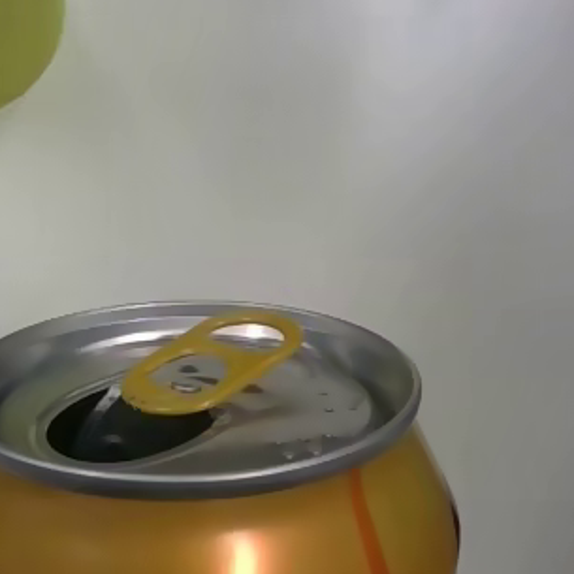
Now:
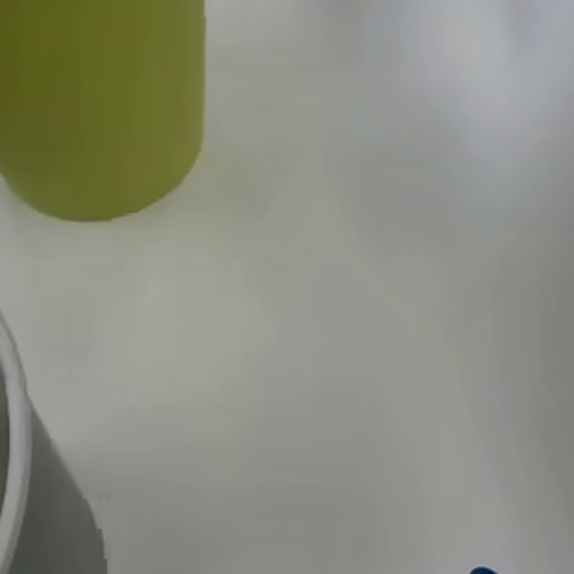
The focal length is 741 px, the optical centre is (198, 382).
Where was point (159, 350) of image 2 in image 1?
out of view
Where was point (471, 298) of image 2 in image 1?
[324, 277]
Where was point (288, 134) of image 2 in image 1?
[159, 51]
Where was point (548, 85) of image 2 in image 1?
[451, 44]
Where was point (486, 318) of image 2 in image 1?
[335, 303]
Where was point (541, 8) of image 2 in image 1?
out of view
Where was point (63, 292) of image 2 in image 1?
out of view
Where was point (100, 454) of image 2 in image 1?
out of view
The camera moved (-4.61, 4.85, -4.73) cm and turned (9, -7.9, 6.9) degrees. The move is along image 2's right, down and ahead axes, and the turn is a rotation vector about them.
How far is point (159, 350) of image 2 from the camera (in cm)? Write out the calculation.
In image 1: out of view, so can't triangulate
Estimated depth ≈ 48.7 cm
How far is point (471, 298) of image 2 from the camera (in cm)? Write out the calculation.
In image 1: (324, 277)
Lens distortion: small
With the camera's turn undone = (324, 277) rotated by (-9, 7.9, -6.9) degrees = (423, 372)
Disparity in y = 372 - 298 = 74 px
Pixels from centre = 372 - 382 = -10 px
Depth = (focal length · move down - pixels from centre · move ahead) / disparity = (741 · 4.85 - (-10) · (-4.73)) / 74 = (3593.85 - 47.3) / 74 = 3546.55 / 74 = 47.9 cm
